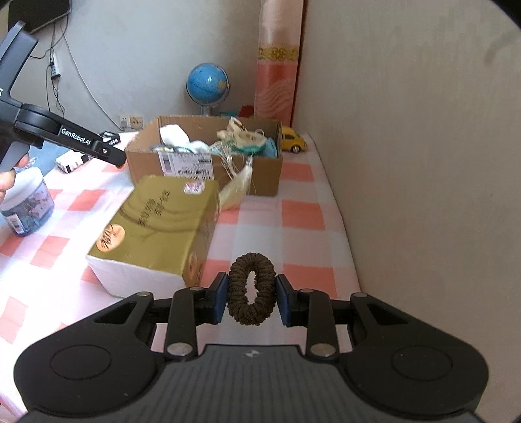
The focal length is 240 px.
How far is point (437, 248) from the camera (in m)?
0.131
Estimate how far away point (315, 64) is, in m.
0.508
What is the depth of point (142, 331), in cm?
6.7
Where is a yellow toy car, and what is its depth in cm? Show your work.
Location: (293, 142)
Edges: (293, 153), (294, 130)
Apparent span = √((294 − 293)² + (153 − 130)²) = 23 px
Actual span ≈ 4.6 cm
Depth = focal length × actual span ÷ apparent span = 240 × 4.6 ÷ 23 = 48.0 cm
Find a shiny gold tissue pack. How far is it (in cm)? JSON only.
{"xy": [163, 228], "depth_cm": 20.1}
